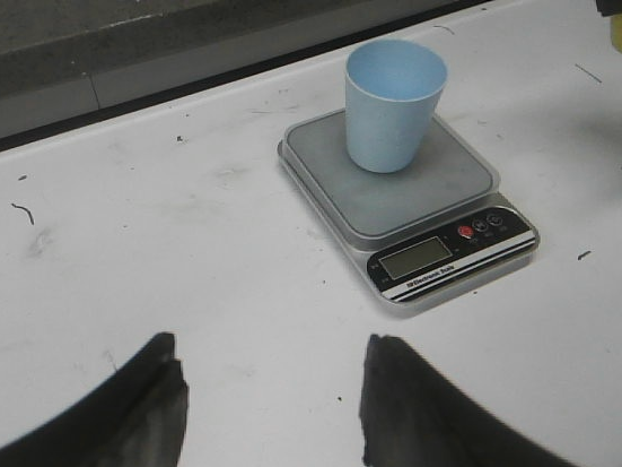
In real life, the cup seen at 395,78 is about 0.099 m long.
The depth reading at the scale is 0.437 m.
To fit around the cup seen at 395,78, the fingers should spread 0.064 m.
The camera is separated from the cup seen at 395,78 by 0.443 m.
